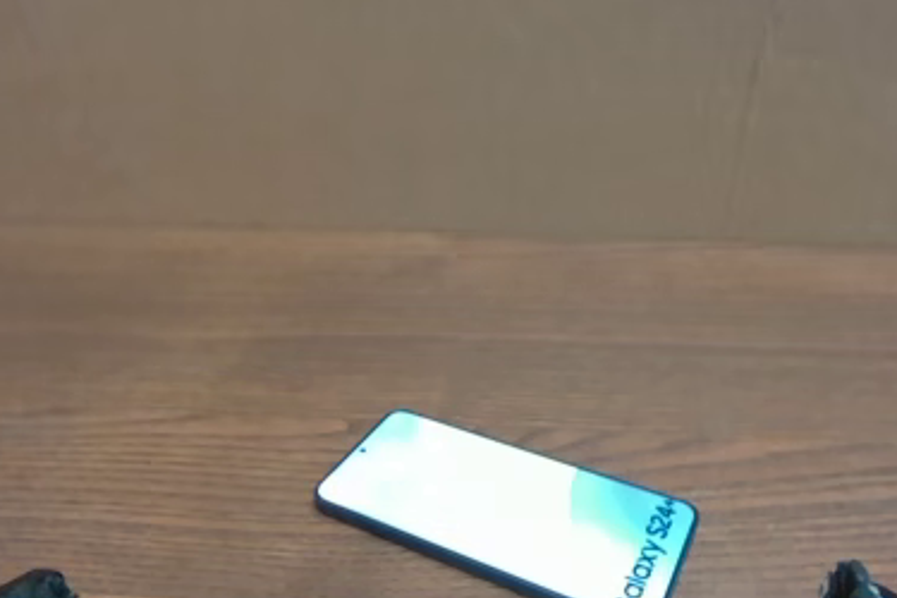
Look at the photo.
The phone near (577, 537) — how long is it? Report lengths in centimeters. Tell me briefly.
Approximately 15.9 centimetres.
